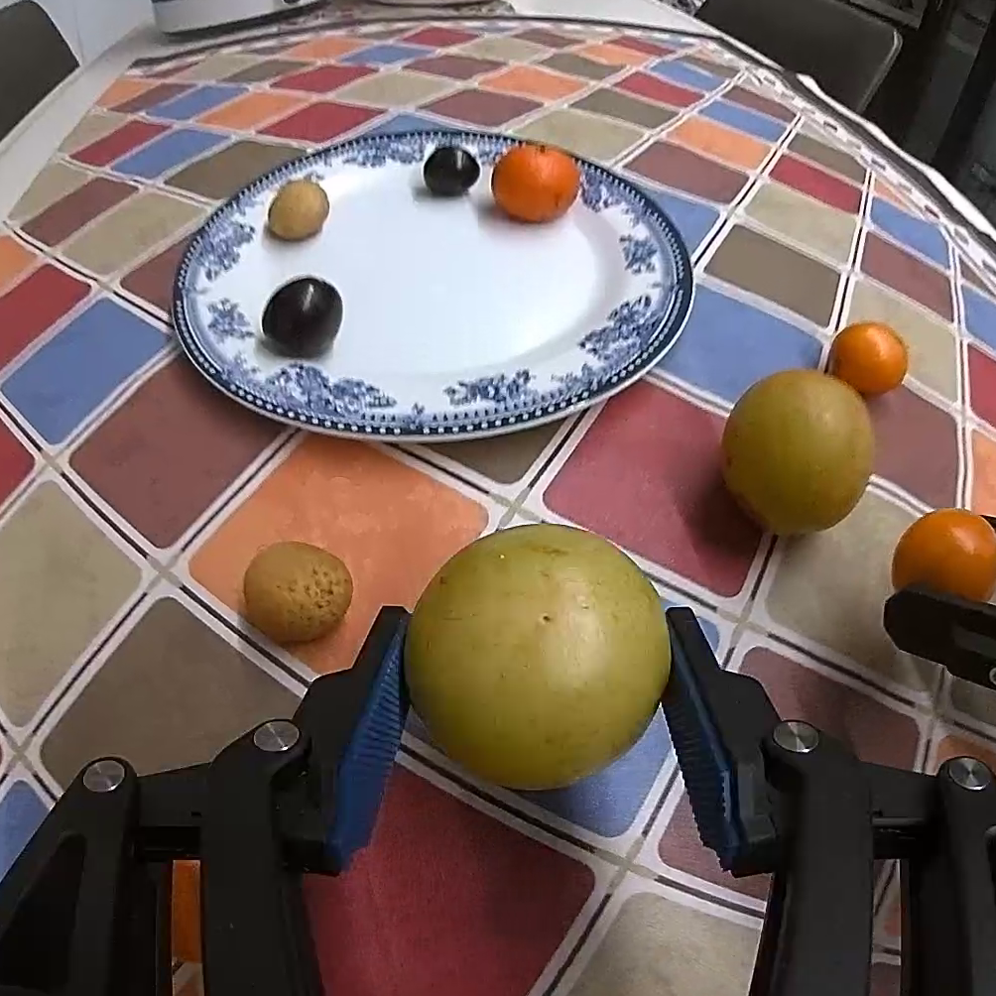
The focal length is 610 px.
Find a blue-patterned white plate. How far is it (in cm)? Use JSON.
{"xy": [483, 322], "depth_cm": 22.5}
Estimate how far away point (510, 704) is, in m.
0.085
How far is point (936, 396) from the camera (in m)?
0.240
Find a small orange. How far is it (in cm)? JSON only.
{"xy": [946, 552], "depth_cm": 13.1}
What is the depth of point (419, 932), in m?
0.110
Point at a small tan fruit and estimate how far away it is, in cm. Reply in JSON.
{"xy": [296, 587], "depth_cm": 13.7}
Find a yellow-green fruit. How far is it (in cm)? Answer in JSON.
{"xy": [539, 636], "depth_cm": 8.8}
